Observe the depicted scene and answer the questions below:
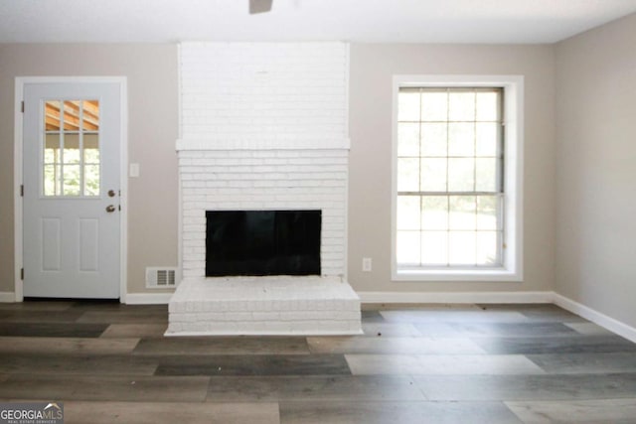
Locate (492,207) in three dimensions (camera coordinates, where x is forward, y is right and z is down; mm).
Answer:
(4297, 1706, -49)

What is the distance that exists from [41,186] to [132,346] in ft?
6.67

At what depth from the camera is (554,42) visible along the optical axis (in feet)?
13.1

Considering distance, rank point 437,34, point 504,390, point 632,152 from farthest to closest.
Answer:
point 437,34, point 632,152, point 504,390

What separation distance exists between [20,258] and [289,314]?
267 centimetres

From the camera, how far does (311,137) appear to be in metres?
3.97

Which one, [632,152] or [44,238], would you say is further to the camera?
[44,238]

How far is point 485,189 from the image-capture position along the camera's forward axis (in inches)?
168

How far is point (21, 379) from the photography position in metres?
2.44

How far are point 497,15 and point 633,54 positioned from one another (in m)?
1.00

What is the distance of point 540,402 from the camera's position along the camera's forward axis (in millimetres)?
2225

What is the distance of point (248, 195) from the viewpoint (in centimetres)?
398

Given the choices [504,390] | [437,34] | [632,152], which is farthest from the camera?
[437,34]

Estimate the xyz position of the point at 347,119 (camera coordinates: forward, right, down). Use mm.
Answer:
(3996, 267, -841)

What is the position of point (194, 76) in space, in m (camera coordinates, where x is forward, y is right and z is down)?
(3.94, -1.11, -1.21)

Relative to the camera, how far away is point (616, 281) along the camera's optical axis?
11.0 ft

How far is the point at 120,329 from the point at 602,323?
3.74m

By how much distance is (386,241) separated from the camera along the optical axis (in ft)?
13.3

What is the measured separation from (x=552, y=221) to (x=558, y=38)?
1643 mm

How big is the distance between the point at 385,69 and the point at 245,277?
2278mm

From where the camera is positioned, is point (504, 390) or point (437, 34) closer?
point (504, 390)

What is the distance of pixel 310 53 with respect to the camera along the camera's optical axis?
3955 mm

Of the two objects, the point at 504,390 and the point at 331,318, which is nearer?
the point at 504,390
